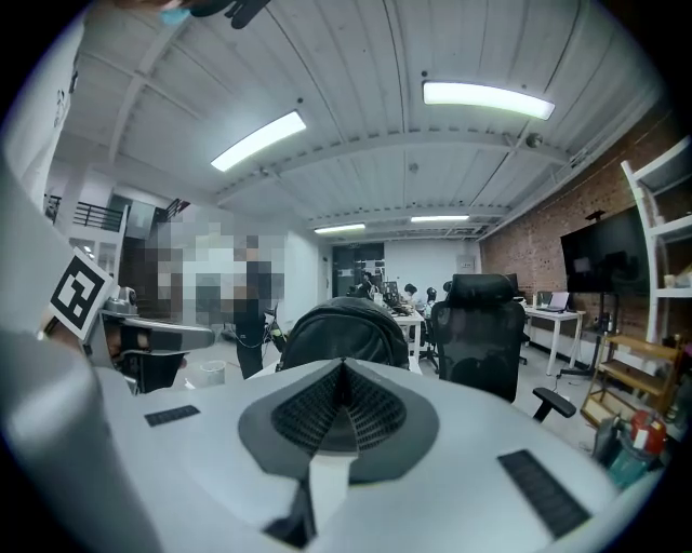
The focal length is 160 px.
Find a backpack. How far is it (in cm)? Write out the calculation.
Position in the image: (341, 329)
Opposite edges: (288, 334), (402, 332)
Span in pixels = sqrt((402 - 288)**2 + (334 - 332)**2) = 114 px
True span ~ 26.1 cm
Distance = focal length * true span / span in pixels = 160 * 26.1 / 114 = 36.6 cm
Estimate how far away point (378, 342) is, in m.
0.343
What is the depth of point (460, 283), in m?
0.713
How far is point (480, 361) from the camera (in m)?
0.602
